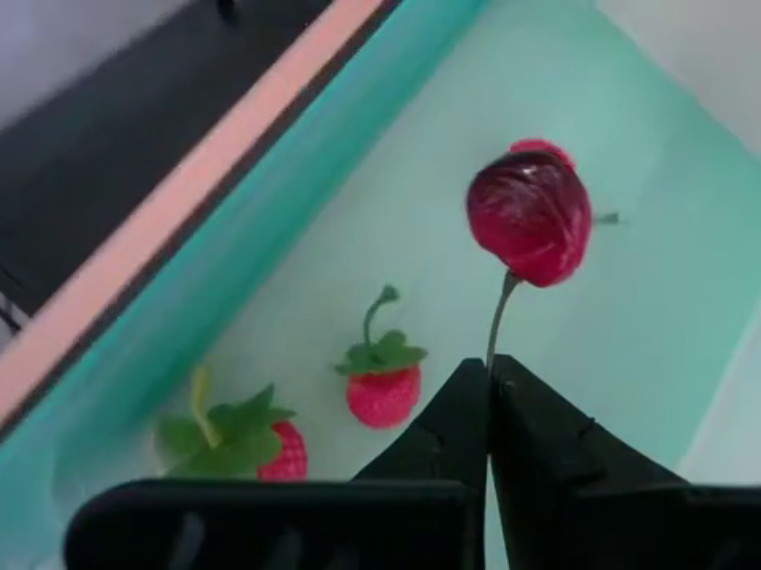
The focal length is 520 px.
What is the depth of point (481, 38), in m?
0.19
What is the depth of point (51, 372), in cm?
12.8
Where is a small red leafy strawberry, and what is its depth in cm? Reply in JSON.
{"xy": [379, 366], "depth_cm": 16.4}
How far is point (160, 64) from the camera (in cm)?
47.9
